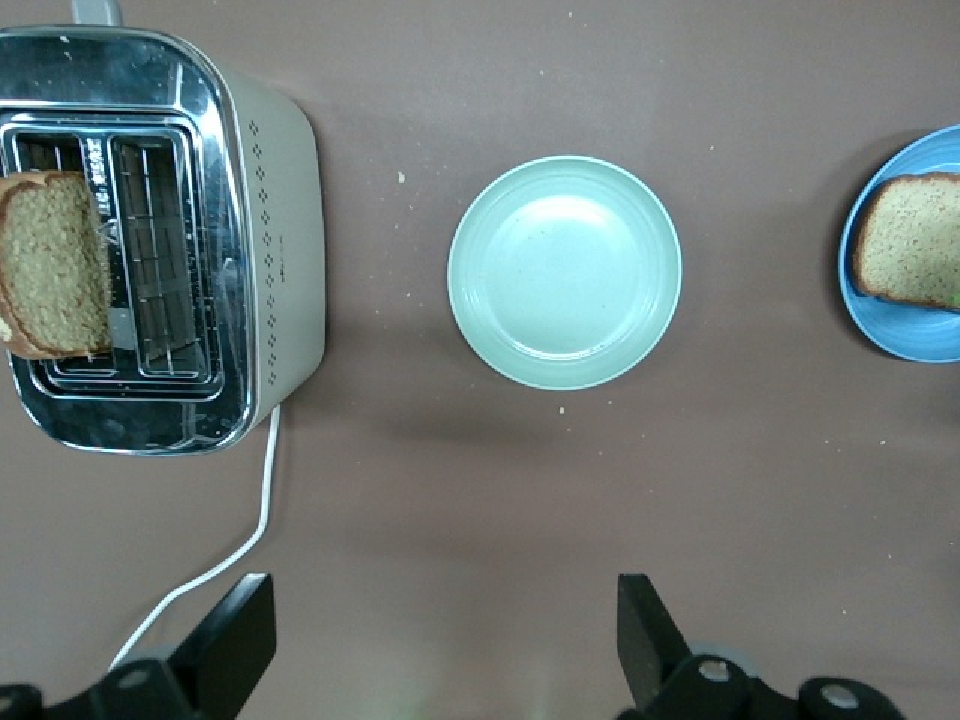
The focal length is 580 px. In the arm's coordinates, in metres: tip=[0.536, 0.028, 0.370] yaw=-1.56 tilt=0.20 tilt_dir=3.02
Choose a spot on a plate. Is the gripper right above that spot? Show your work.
Plate: pixel (564, 263)
Where the gripper would land: (484, 318)
Gap right in the image ≈ 0.072 m
Gap up in the image ≈ 0.047 m
Image right, in the arm's axes = (cos(yaw), sin(yaw)) = (cos(-1.56), sin(-1.56)) = (0.011, -1.000)
Image up, in the arm's axes = (-sin(yaw), cos(yaw)) = (1.000, 0.011)
Move = gap right × image right + gap up × image up = 0.072 × (0.011, -1.000) + 0.047 × (1.000, 0.011) = (0.048, -0.071) m
New position = tip + move = (0.536, 0.028) + (0.048, -0.071) = (0.584, -0.043) m
Distance to move = √(0.048² + (-0.071)²) = 0.086 m
Lined up (within 0.02 m)? 0.086 ≥ 0.02, so no
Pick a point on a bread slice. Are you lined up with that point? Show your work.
Bread slice: pixel (54, 281)
Where the gripper would land: (484, 318)
Gap right in the image ≈ -0.238 m
Gap up in the image ≈ 0.065 m
Image right, in the arm's axes = (cos(yaw), sin(yaw)) = (cos(-1.56), sin(-1.56)) = (0.011, -1.000)
Image up, in the arm's axes = (-sin(yaw), cos(yaw)) = (1.000, 0.011)
Move = gap right × image right + gap up × image up = -0.238 × (0.011, -1.000) + 0.065 × (1.000, 0.011) = (0.062, 0.239) m
New position = tip + move = (0.536, 0.028) + (0.062, 0.239) = (0.598, 0.267) m
Distance to move = √(0.062² + 0.239²) = 0.247 m
Lined up (within 0.02 m)? 0.247 ≥ 0.02, so no
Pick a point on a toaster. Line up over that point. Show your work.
Toaster: pixel (198, 161)
Where the gripper would land: (484, 318)
Gap right in the image ≈ -0.153 m
Gap up in the image ≈ 0.128 m
Image right, in the arm's axes = (cos(yaw), sin(yaw)) = (cos(-1.56), sin(-1.56)) = (0.011, -1.000)
Image up, in the arm's axes = (-sin(yaw), cos(yaw)) = (1.000, 0.011)
Move = gap right × image right + gap up × image up = -0.153 × (0.011, -1.000) + 0.128 × (1.000, 0.011) = (0.126, 0.154) m
New position = tip + move = (0.536, 0.028) + (0.126, 0.154) = (0.662, 0.182) m
Distance to move = √(0.126² + 0.154²) = 0.199 m
Already lined up (within 0.02 m)? 0.199 ≥ 0.02, so no
